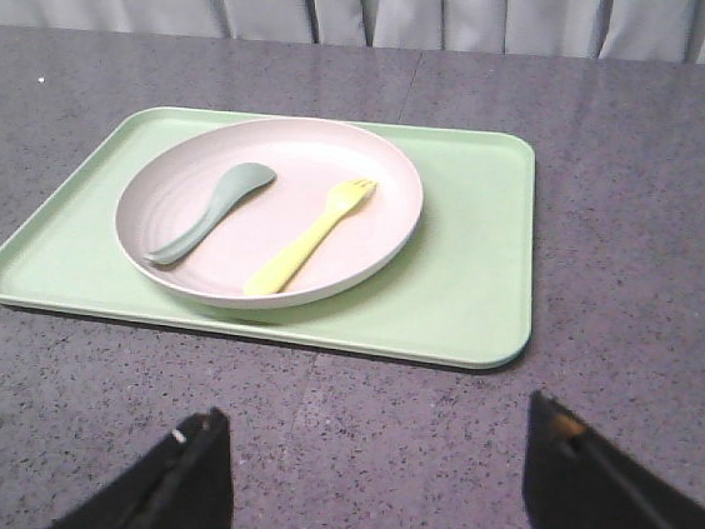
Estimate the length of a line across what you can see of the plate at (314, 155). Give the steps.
Real span ≈ 22.0 cm
Edges: (115, 213), (420, 213)
Span in pixels = 420 − 115 = 305 px
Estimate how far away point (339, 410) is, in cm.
35.6
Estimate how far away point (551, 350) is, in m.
0.382
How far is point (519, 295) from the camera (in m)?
0.411
